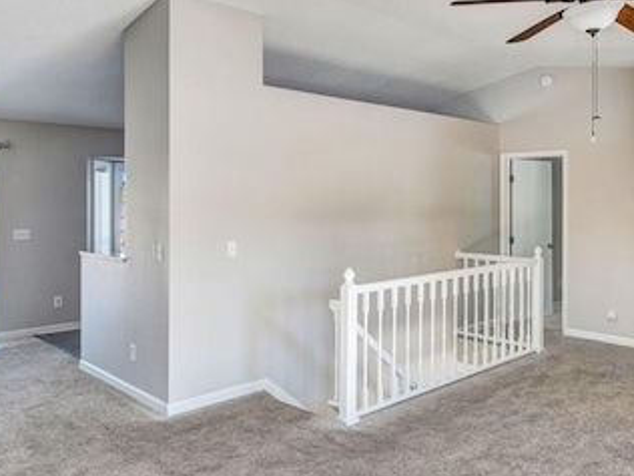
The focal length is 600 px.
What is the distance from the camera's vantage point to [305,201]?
200 inches

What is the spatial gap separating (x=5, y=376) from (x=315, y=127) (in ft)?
10.7

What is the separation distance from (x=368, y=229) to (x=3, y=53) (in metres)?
3.26

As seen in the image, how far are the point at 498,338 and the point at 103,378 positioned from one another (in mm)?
3388

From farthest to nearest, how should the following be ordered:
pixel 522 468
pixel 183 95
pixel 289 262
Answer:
pixel 289 262 > pixel 183 95 > pixel 522 468

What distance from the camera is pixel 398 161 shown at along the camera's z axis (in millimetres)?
5900

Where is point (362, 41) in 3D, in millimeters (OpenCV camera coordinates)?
(420, -1776, 5277)

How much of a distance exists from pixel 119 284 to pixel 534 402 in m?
3.24

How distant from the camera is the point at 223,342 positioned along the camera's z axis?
455 cm

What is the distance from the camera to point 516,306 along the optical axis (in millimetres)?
6096

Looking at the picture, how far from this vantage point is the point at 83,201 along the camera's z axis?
744cm

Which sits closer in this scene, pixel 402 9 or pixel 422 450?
pixel 422 450

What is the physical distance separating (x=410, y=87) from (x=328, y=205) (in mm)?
2167

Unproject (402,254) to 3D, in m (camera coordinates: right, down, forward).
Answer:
(0.88, 0.15, 6.05)

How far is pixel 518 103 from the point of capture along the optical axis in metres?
6.62

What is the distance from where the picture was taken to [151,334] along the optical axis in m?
4.47

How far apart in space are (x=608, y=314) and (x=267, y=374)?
11.8ft

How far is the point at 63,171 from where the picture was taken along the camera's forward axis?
7284mm

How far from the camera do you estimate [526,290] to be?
19.2ft

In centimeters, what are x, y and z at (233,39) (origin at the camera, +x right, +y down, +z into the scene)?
(-59, -146, 440)

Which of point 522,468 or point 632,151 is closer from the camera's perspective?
point 522,468

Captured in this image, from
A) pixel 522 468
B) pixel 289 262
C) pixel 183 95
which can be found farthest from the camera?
pixel 289 262
